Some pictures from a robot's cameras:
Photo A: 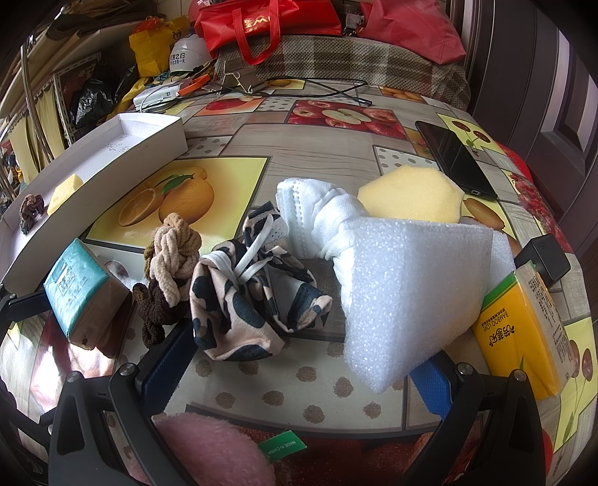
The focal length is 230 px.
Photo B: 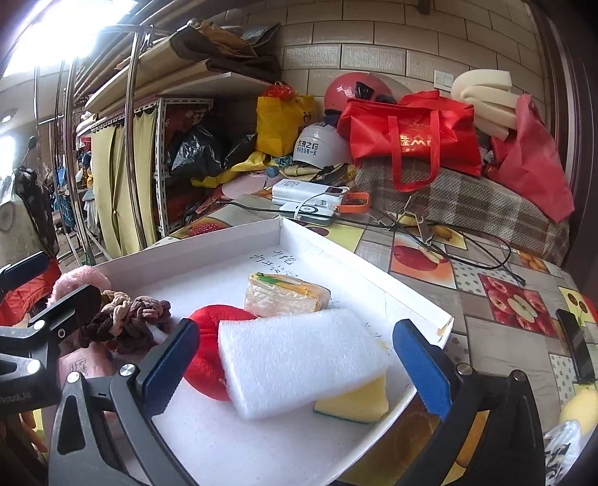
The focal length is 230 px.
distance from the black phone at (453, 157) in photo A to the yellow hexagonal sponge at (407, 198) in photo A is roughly 0.183 meters
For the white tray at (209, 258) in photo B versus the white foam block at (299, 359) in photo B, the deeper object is the white tray.
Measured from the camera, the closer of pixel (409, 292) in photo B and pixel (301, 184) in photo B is pixel (409, 292) in photo B.
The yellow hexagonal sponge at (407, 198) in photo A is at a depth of 0.116 meters.
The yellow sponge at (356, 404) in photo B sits 0.112 meters from the camera.
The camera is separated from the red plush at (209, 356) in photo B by 0.113 meters.
